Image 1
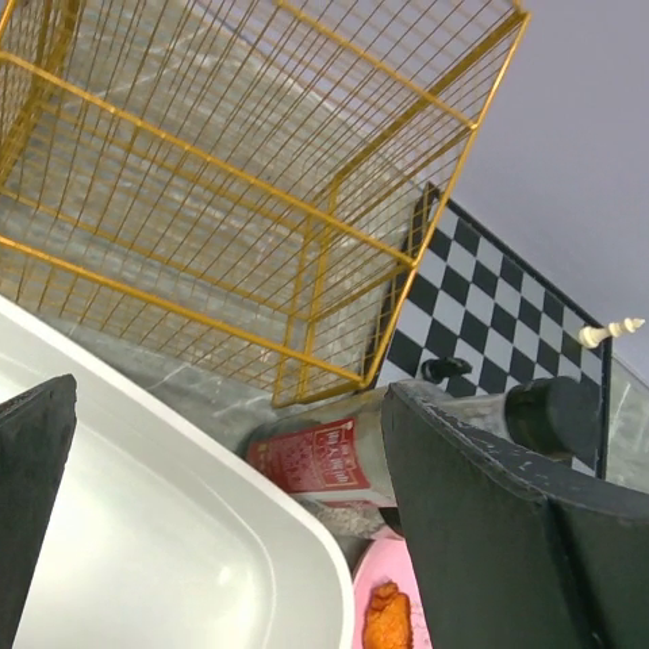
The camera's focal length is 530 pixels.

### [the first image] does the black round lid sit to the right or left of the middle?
right

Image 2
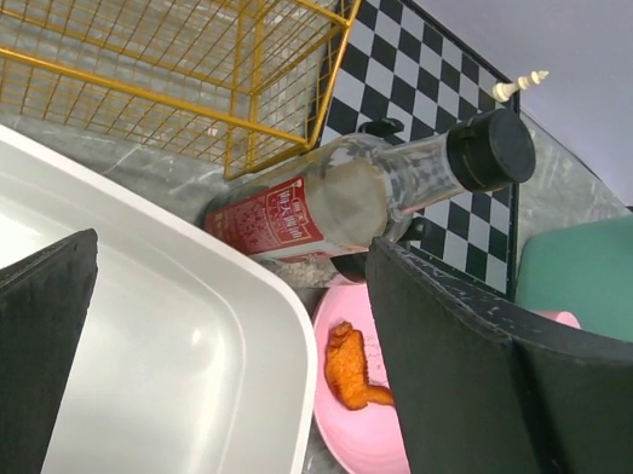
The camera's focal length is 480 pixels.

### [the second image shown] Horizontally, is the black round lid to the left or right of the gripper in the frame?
right

